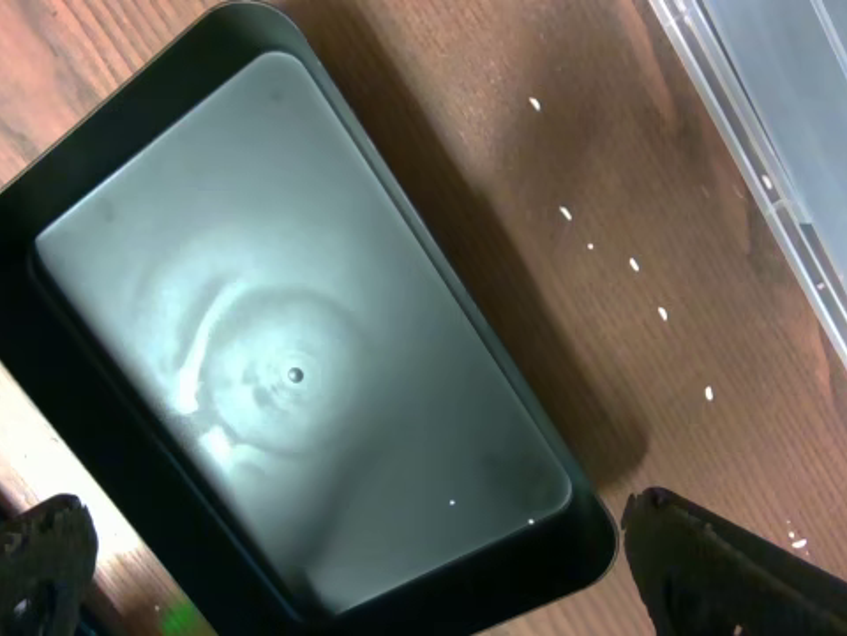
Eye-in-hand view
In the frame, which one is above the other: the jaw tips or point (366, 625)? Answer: the jaw tips
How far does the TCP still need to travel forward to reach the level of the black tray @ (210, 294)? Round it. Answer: approximately 7 in
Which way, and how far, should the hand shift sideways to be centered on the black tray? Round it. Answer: 3 in to the left
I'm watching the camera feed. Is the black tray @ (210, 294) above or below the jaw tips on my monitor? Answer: above
